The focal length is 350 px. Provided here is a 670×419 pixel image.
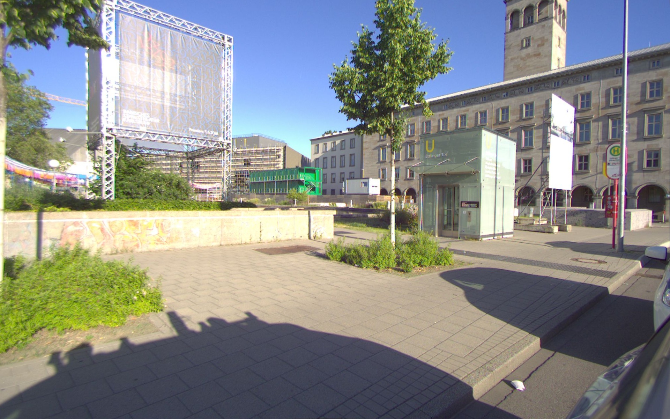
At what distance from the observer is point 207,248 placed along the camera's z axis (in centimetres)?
865

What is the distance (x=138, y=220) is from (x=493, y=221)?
12.5m

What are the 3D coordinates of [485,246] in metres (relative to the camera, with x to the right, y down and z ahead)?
(4.95, 1.26, 11.07)

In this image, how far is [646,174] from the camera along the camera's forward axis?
1693 inches

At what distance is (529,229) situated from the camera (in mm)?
18197

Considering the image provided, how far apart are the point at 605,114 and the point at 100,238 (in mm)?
57960

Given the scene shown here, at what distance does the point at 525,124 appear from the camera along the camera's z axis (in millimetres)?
53281

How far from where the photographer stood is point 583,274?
23.5 ft

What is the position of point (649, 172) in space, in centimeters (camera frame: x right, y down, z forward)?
(3939, -396, 4278)

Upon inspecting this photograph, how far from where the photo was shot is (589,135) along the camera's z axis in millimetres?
52114

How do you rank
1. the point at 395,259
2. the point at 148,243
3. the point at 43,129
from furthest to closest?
the point at 43,129 → the point at 148,243 → the point at 395,259

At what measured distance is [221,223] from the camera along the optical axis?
373 inches

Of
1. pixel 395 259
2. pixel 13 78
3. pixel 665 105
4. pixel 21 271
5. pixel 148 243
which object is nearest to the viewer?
pixel 13 78

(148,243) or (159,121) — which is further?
(159,121)

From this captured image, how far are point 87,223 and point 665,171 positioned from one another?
188 ft

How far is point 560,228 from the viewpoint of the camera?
2007 centimetres

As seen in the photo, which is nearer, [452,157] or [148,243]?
[148,243]

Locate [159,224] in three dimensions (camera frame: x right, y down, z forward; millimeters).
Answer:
(-4163, 440, 8415)

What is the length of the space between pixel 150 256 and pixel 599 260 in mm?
10881

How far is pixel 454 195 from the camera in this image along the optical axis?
14.4 meters

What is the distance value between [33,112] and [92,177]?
56.7 metres

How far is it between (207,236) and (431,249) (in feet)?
18.8
